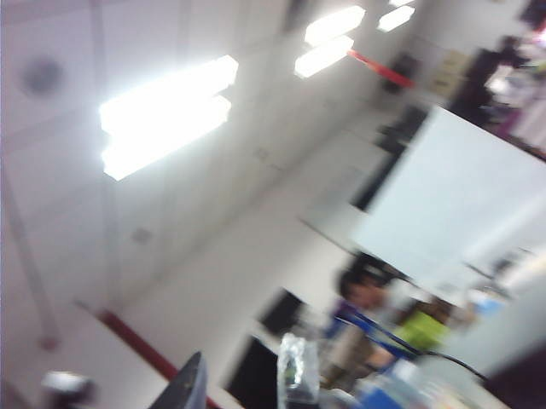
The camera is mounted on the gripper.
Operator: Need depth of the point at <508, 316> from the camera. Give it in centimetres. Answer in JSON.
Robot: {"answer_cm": 69.9}
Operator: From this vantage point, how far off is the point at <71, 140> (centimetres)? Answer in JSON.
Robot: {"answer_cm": 210.7}
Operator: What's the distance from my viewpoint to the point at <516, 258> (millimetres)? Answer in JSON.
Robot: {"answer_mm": 799}
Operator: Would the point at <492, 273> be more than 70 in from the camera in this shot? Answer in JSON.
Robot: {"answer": false}
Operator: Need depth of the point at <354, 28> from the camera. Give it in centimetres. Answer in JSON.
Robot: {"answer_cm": 418.1}
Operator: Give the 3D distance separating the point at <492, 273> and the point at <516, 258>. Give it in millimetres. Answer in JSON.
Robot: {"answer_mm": 83}
